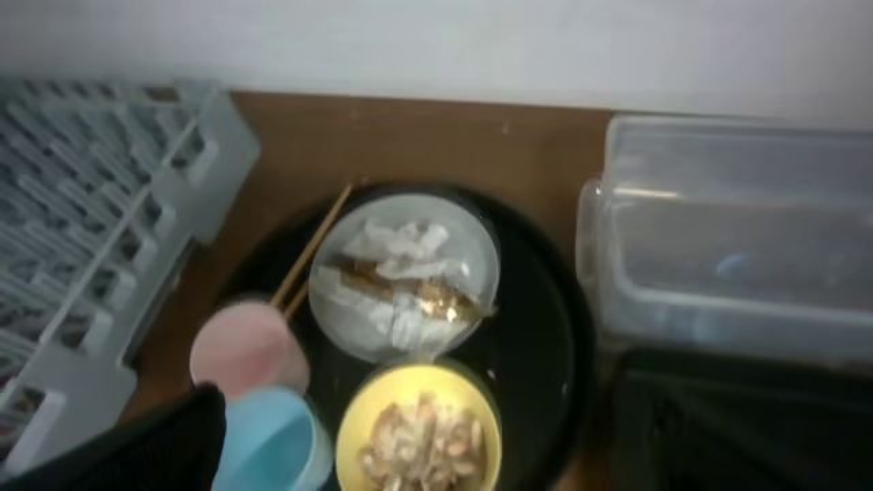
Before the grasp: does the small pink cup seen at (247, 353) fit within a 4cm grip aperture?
Nope.
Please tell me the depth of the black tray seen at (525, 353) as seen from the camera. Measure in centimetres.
39.4cm.
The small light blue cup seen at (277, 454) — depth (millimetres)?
320mm.
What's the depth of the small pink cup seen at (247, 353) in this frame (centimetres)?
33.6cm.
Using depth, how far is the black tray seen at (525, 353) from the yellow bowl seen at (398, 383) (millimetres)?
117mm.
